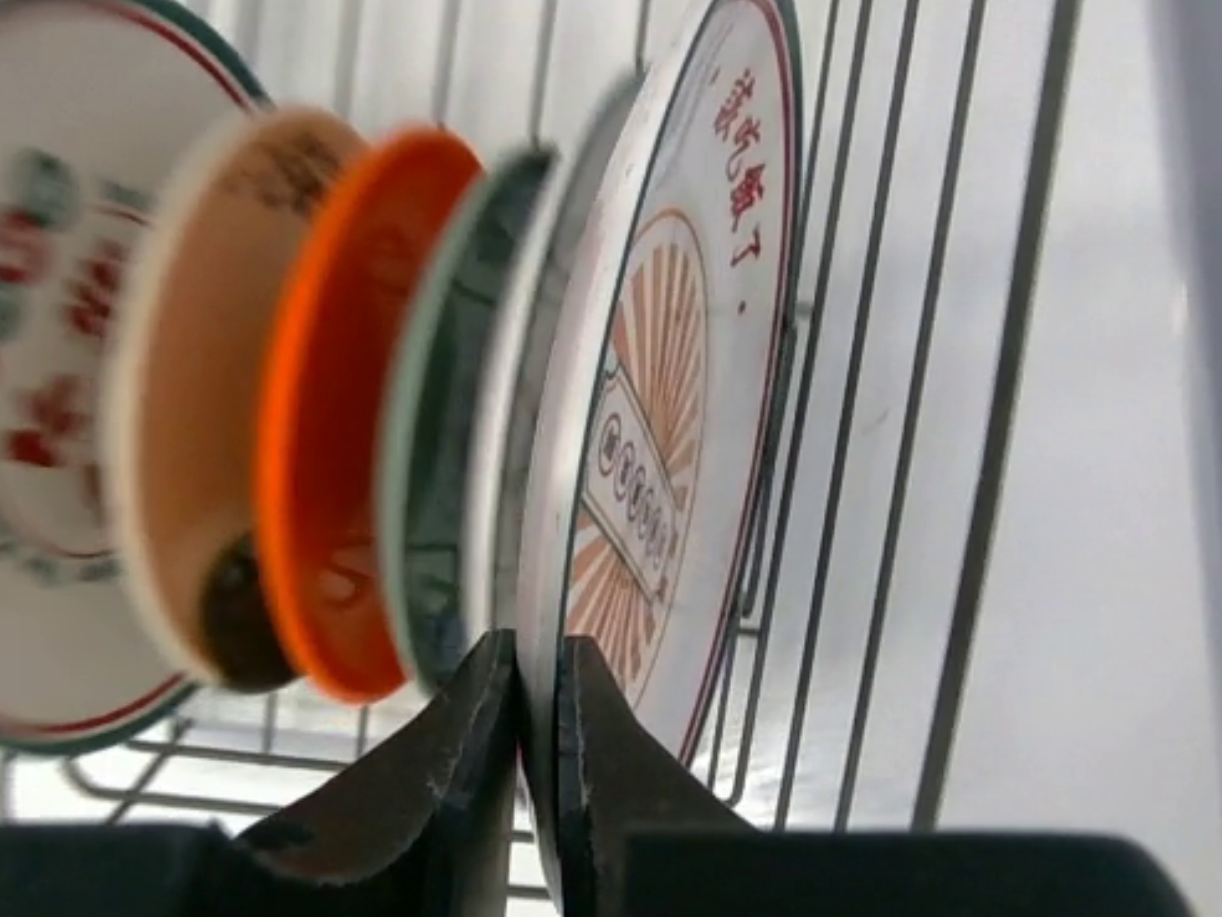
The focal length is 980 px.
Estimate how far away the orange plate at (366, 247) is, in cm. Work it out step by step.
True size ≈ 12.4 cm
Edges: (312, 680), (391, 139)
Size in pixels = √((391 − 312)² + (680 − 139)²) = 547 px
Depth = focal length × true size ÷ size in pixels = 980 × 12.4 ÷ 547 = 22.2 cm
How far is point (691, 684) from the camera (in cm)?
27.3
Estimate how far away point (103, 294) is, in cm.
23.2
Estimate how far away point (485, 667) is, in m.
0.124
